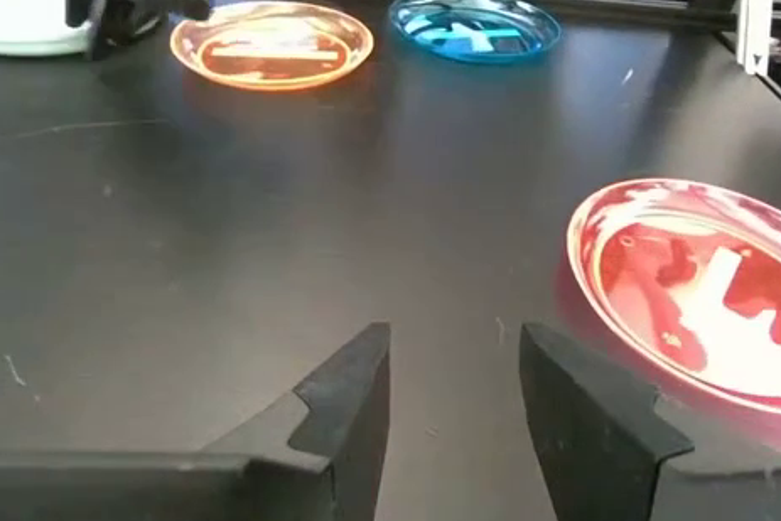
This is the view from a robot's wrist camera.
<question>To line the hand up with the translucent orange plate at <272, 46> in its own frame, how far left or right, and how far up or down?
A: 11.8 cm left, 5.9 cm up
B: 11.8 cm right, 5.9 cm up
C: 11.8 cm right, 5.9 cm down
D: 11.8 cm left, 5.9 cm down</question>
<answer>A</answer>
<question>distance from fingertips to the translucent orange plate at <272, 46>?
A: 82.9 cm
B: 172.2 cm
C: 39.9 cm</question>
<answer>C</answer>
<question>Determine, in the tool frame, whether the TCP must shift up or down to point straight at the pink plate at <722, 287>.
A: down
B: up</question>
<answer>A</answer>
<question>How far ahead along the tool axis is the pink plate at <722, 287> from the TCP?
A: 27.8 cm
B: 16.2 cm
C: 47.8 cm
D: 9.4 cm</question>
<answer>B</answer>
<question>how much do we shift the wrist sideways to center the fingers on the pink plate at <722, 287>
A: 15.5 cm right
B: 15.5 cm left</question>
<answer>A</answer>
